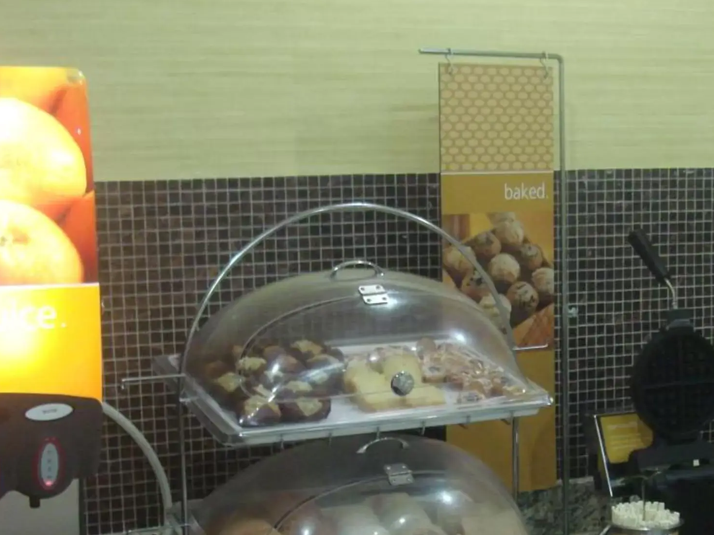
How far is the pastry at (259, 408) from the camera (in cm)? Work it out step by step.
Edges: (236, 412), (281, 412)
Actual span ~ 5.8 cm
Span in pixels = 281 - 236 = 45 px
Focal length ~ 1360 px
Depth = focal length * actual span / span in pixels = 1360 * 5.8 / 45 = 175.3 cm
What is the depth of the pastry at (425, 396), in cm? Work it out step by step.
Edges: (400, 396), (445, 396)
Actual span ~ 6.2 cm
Span in pixels = 445 - 400 = 45 px
Depth = focal length * actual span / span in pixels = 1360 * 6.2 / 45 = 187.4 cm
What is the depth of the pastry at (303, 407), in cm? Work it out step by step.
Edges: (276, 399), (330, 405)
Actual span ~ 7.2 cm
Span in pixels = sqrt((330 - 276)**2 + (405 - 399)**2) = 54 px
Depth = focal length * actual span / span in pixels = 1360 * 7.2 / 54 = 181.3 cm
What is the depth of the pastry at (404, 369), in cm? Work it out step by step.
Edges: (401, 347), (401, 397)
Actual span ~ 7.0 cm
Span in pixels = 397 - 347 = 50 px
Depth = focal length * actual span / span in pixels = 1360 * 7.0 / 50 = 190.4 cm
